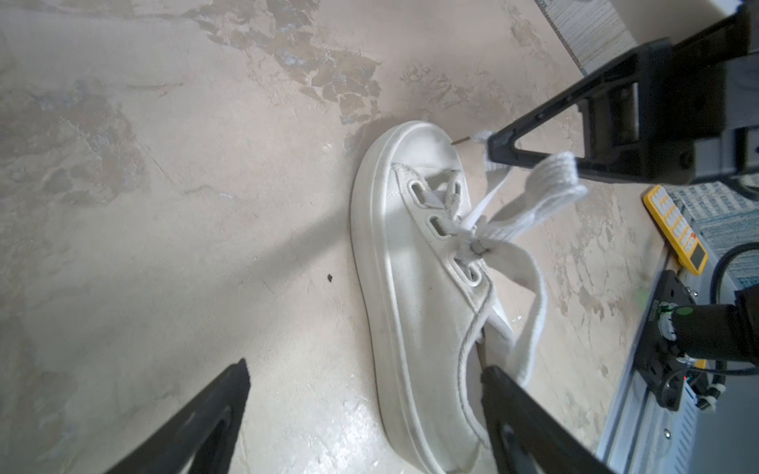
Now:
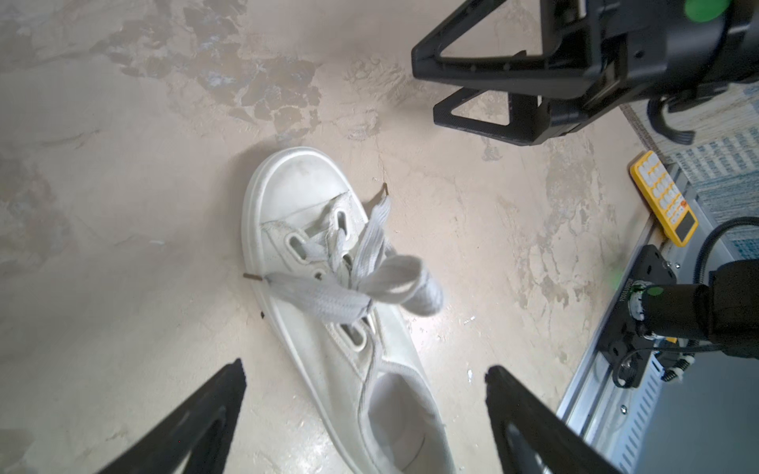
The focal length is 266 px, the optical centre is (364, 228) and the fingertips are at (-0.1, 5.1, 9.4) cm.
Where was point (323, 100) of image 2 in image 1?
[383, 93]
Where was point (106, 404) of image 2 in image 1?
[160, 357]
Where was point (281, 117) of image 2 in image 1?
[346, 102]
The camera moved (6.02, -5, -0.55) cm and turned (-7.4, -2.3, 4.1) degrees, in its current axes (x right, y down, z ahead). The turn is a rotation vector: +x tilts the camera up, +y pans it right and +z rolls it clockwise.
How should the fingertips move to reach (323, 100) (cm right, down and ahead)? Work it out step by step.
Same point in image 1: (383, 93)
Lens distortion: small
With the camera's turn undone = (383, 93) rotated by (7.4, 2.3, -4.1) degrees = (384, 44)
Parallax in x = 384 - 323 = 61 px
Pixels from centre = 384 - 364 = 20 px
Depth = (focal length * move right - pixels from centre * move ahead) / parallax = (266 * 6.02 - 20 * (-0.55)) / 61 = (1601.32 - (-11)) / 61 = 1612.32 / 61 = 26.4 cm
Right of the camera: about -4.0 cm
Down from the camera: about -11.9 cm
Offset = (right, down, depth) - fingertips = (-4.0, -11.9, 26.4) - (-0.1, 5.1, 9.4) = (-3.9, -17.0, 17.0) cm
If I closed now, would that point be between the fingertips? no
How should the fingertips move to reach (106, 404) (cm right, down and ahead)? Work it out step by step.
Same point in image 1: (160, 357)
Lens distortion: small
With the camera's turn undone = (160, 357) rotated by (7.4, 2.3, -4.1) degrees = (194, 326)
Parallax in x = 194 - 106 = 88 px
Pixels from centre = 194 - 364 = -170 px
Depth = (focal length * move right - pixels from centre * move ahead) / parallax = (266 * 6.02 - (-170) * (-0.55)) / 88 = (1601.32 - 93.5) / 88 = 1507.82 / 88 = 17.1 cm
Right of the camera: about -16.6 cm
Down from the camera: about 10.6 cm
Offset = (right, down, depth) - fingertips = (-16.6, 10.6, 17.1) - (-0.1, 5.1, 9.4) = (-16.5, 5.5, 7.7) cm
If I closed now, would that point be between the fingertips? no
